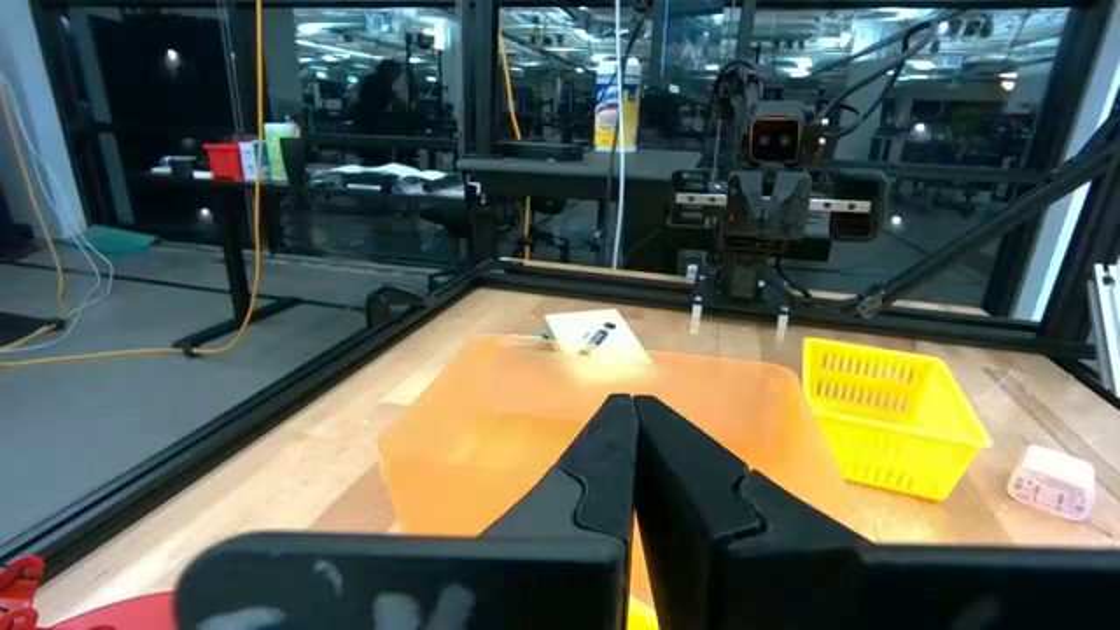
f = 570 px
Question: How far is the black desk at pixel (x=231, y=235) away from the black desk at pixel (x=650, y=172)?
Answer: 2203 millimetres

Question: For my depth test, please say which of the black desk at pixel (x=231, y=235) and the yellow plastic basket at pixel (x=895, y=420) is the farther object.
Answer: the black desk

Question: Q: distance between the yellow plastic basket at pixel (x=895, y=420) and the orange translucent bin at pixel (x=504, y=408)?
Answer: 342 millimetres

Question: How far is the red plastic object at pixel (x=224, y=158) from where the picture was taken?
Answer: 2181 millimetres

